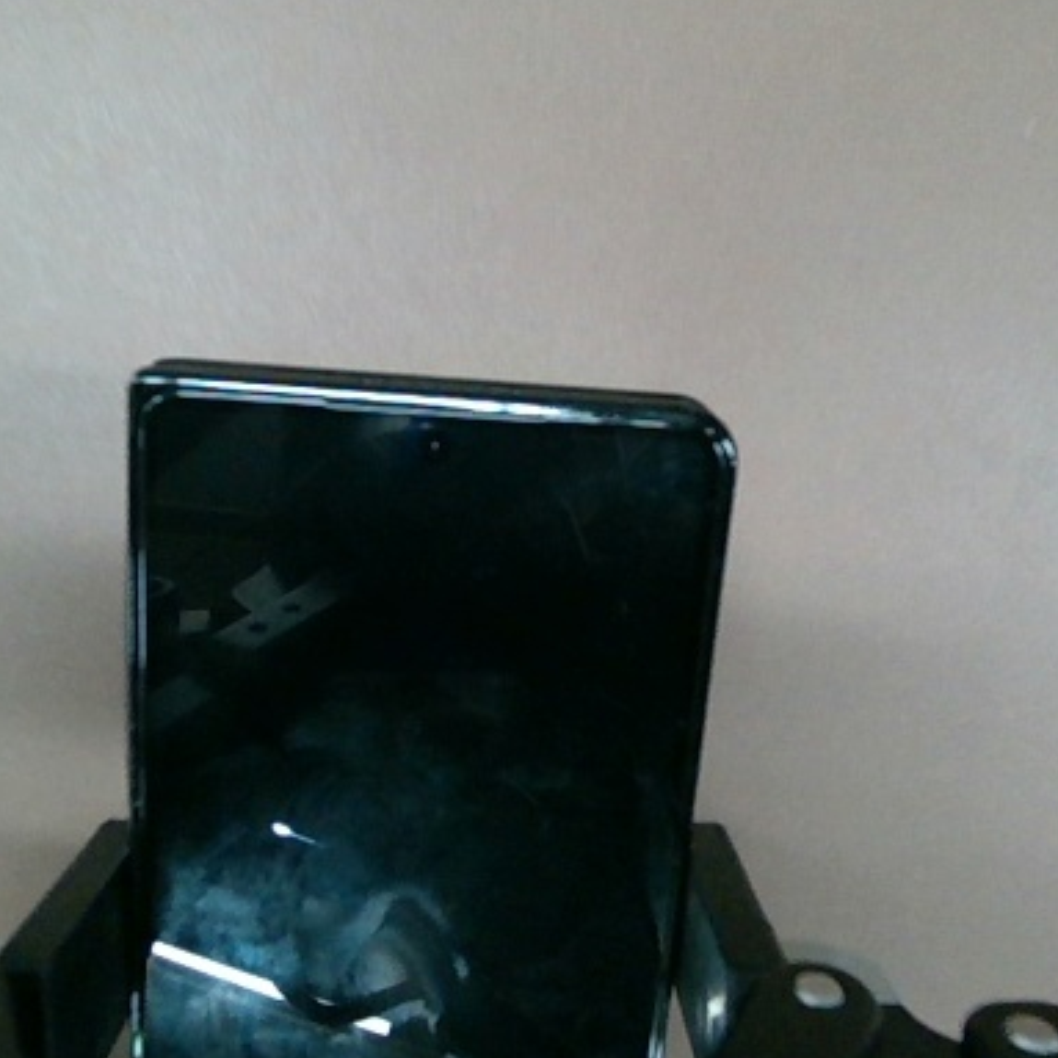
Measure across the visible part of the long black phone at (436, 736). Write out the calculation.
Real size ~ 6.9 cm
Endpoints: (133, 736), (700, 736)
Apparent size = 700 - 133 = 567 px
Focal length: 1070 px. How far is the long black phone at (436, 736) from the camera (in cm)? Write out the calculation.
Depth = focal length * real size / apparent size = 1070 * 6.9 / 567 = 13.0 cm
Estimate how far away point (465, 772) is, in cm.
12.9
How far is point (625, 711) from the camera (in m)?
0.13
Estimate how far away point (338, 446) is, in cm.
12.3
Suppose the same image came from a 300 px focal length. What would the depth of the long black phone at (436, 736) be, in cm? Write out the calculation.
Depth = focal length * real size / apparent size = 300 * 6.9 / 567 = 3.7 cm
